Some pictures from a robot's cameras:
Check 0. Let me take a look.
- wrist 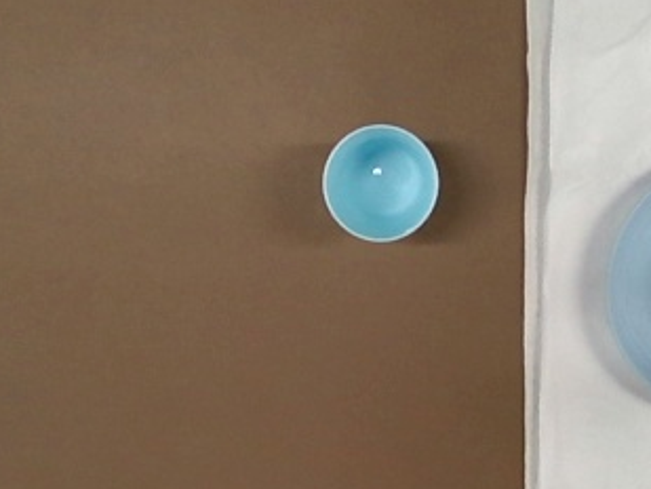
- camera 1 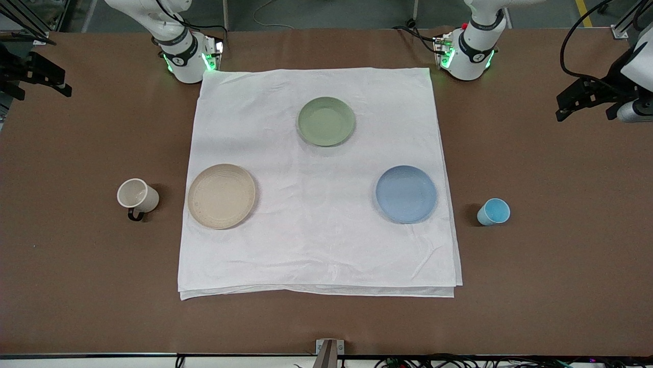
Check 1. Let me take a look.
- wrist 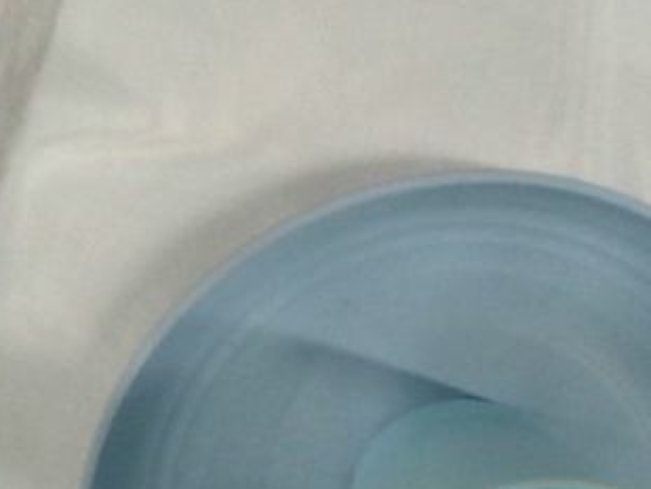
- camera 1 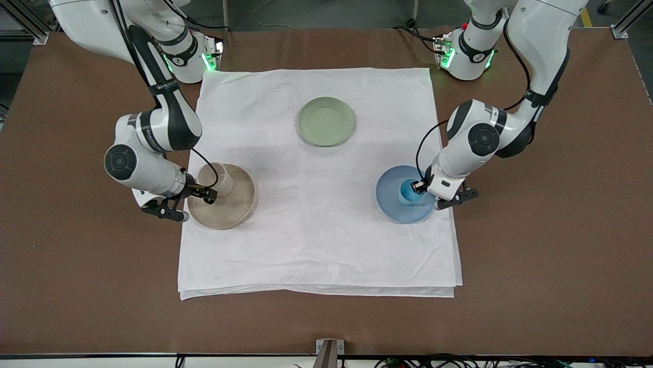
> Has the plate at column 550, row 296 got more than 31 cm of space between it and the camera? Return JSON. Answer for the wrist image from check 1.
{"value": false}
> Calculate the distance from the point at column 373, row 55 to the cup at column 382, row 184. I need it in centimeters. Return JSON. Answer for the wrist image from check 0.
{"value_cm": 9.6}
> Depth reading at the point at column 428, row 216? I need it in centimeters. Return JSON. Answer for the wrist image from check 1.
{"value_cm": 21.1}
